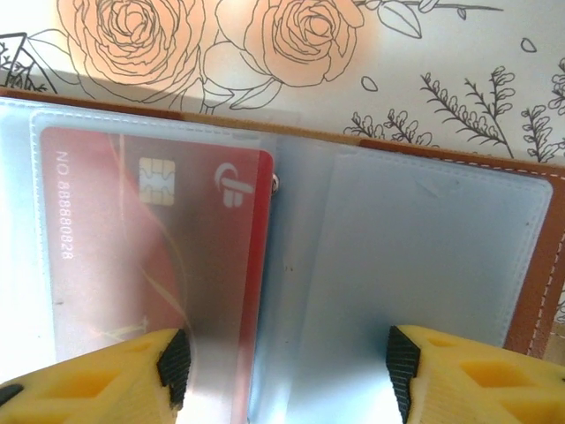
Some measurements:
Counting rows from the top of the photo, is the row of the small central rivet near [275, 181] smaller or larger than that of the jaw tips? Smaller
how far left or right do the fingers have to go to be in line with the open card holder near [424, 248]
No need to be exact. 3 cm right
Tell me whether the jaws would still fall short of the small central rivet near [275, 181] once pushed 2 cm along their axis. No
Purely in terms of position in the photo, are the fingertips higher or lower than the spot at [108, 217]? Lower
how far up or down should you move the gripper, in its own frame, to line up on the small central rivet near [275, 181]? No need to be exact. 4 cm up
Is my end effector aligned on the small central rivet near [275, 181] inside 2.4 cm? No
